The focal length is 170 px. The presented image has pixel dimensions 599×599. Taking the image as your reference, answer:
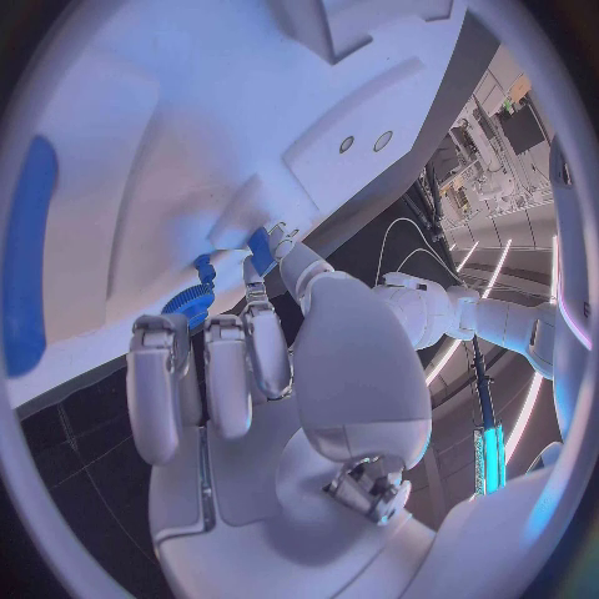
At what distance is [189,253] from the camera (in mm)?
106

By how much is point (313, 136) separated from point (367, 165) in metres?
0.09

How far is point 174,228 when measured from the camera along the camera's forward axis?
0.08 m

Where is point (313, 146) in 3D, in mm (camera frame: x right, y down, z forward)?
(12, -73, 85)

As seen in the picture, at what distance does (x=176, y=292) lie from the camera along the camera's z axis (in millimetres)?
134

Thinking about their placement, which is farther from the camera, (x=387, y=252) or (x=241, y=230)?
(x=387, y=252)

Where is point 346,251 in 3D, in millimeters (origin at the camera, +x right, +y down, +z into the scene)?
(211, -152, 644)

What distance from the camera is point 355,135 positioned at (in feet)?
0.30

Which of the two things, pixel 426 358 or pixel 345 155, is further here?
pixel 426 358

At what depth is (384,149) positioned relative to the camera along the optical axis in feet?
0.41

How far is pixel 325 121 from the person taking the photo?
7.6 cm

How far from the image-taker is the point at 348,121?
77 millimetres

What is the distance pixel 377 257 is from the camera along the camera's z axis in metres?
0.63

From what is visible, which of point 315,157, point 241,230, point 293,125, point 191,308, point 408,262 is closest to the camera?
point 293,125

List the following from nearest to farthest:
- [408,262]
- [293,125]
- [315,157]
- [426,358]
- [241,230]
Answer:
[293,125], [315,157], [241,230], [408,262], [426,358]

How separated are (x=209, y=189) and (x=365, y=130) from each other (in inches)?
4.23

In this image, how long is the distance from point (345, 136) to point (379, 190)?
9.57 inches

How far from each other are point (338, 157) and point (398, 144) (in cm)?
9.6

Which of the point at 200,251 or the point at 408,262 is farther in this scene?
the point at 408,262

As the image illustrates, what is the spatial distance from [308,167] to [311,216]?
8.8 cm

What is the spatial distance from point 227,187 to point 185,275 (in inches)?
2.98

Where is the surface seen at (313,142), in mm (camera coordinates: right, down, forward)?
(12, -74, 83)

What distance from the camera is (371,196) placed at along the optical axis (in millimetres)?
277
